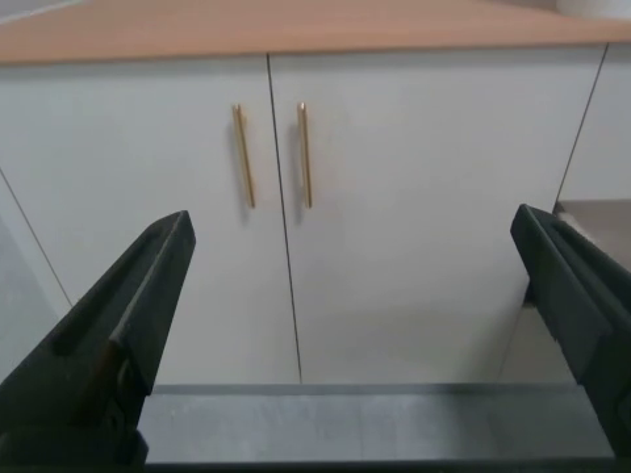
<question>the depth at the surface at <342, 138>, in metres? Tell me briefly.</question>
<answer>Looking through the camera, the surface at <342, 138> is about 0.575 metres away.</answer>
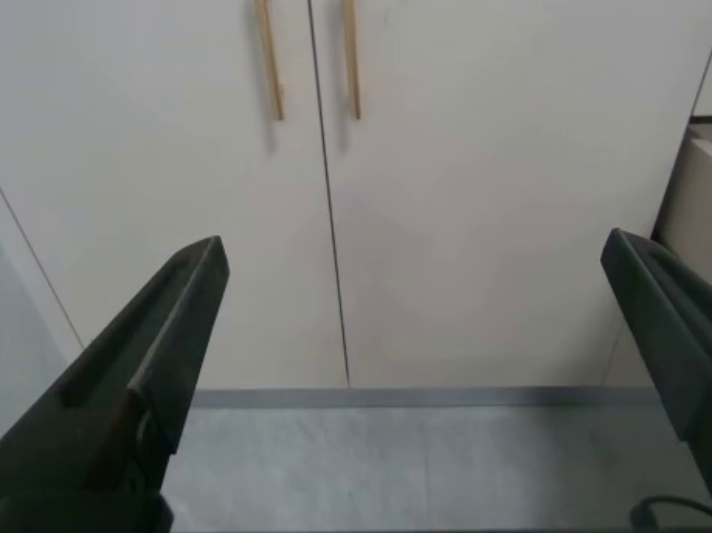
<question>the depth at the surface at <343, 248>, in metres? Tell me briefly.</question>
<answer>Looking through the camera, the surface at <343, 248> is about 0.660 metres away.</answer>
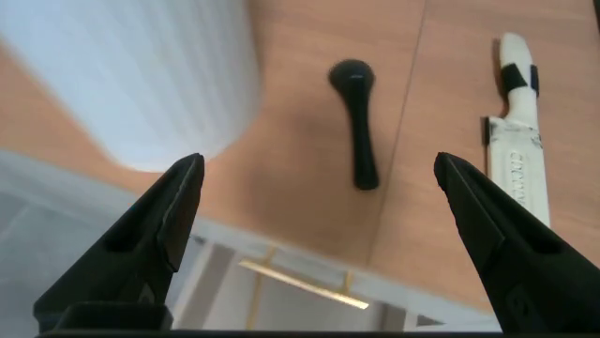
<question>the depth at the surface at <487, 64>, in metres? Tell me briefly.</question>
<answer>Looking through the camera, the surface at <487, 64> is about 0.342 metres away.</answer>
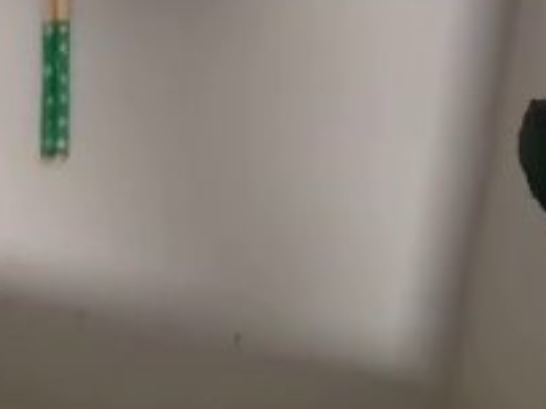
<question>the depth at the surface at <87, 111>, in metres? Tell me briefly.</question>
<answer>Looking through the camera, the surface at <87, 111> is about 0.450 metres away.</answer>
